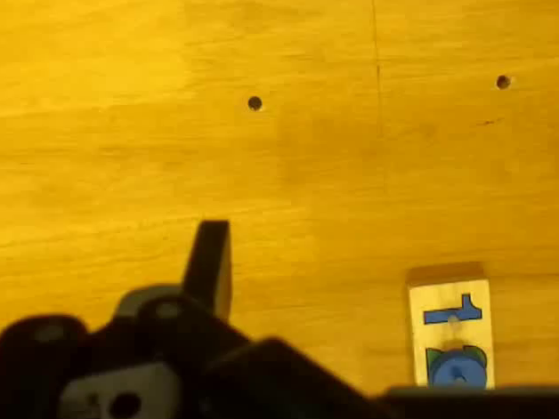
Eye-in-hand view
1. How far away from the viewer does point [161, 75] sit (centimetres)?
41.4 cm
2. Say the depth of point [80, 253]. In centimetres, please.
44.6 cm
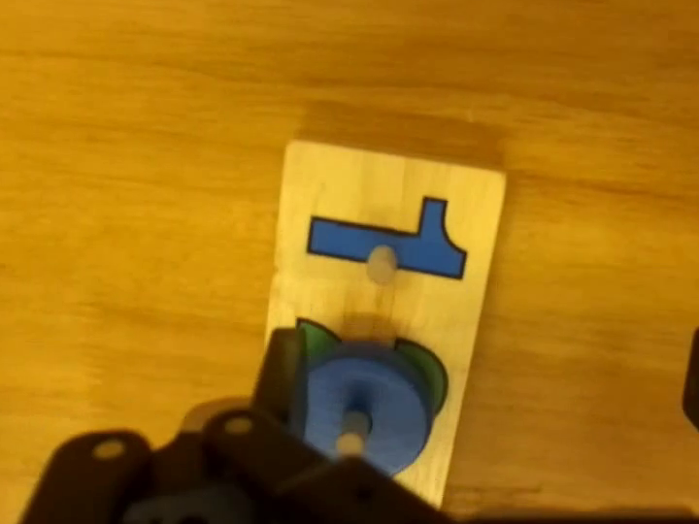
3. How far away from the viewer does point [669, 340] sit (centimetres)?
18.4 cm
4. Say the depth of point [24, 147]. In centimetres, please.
19.3 cm
